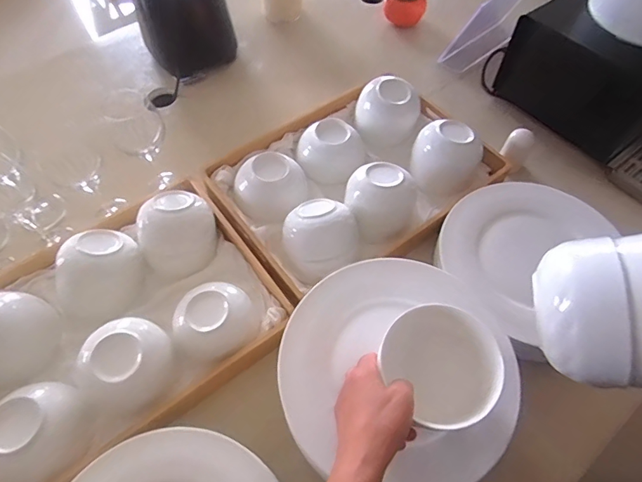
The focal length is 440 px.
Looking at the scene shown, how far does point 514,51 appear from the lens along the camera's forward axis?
76.4 cm

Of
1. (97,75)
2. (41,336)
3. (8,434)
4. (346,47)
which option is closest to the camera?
(8,434)

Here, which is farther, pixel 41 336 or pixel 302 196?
pixel 302 196

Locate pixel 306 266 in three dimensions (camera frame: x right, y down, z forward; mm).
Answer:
(-21, 35, 609)

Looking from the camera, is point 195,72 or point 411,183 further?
point 195,72

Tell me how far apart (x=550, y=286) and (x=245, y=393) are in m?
0.387

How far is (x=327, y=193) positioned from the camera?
711 mm

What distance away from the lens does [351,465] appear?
0.328 m

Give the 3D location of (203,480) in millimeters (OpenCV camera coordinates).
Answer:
(-119, 242, 444)

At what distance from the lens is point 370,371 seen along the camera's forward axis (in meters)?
0.392

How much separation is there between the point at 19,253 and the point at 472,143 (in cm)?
73.2

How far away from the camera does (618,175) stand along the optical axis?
0.739m

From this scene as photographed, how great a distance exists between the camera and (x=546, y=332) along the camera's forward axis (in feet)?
1.019

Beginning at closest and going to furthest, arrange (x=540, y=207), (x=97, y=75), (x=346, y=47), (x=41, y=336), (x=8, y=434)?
(x=8, y=434) < (x=41, y=336) < (x=540, y=207) < (x=97, y=75) < (x=346, y=47)

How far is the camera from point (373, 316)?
20.02 inches

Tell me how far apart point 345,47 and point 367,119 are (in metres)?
0.307

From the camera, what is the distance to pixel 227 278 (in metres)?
0.636

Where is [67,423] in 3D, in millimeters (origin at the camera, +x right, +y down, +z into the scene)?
(-288, 207, 498)

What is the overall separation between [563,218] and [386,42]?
54.6 cm

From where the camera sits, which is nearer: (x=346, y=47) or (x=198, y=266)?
(x=198, y=266)

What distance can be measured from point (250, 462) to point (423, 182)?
1.592ft

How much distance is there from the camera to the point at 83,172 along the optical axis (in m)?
0.610

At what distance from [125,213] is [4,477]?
0.359 m
